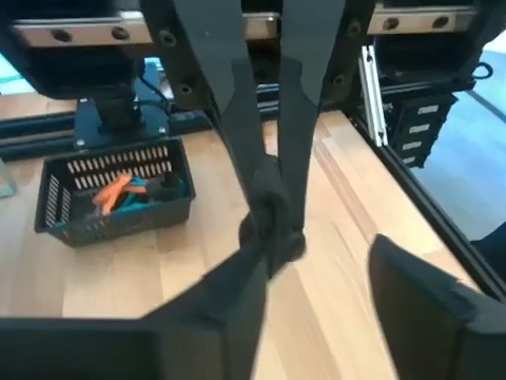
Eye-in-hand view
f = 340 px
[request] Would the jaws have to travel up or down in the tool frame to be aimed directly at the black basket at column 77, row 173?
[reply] down
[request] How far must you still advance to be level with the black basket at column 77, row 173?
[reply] 300 mm
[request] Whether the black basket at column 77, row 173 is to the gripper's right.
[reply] no
